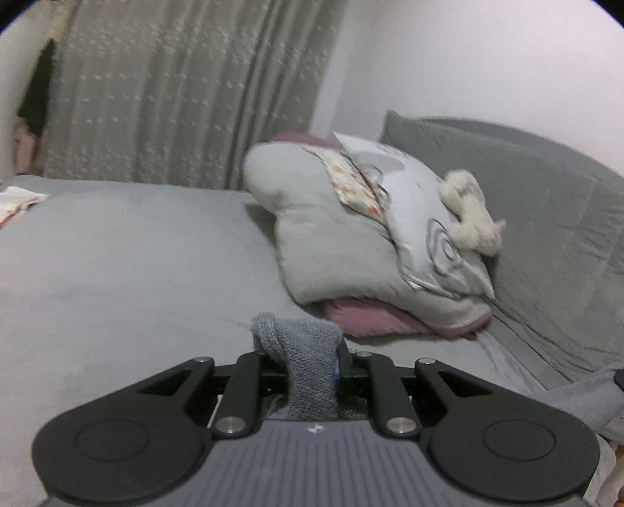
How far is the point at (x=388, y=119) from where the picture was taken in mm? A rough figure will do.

1480 millimetres

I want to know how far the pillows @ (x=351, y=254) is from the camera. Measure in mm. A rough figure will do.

632 millimetres

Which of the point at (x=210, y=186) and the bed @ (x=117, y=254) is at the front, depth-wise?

The bed @ (x=117, y=254)

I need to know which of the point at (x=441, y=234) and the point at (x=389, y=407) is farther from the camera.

The point at (x=441, y=234)

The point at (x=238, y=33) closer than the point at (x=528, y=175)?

No

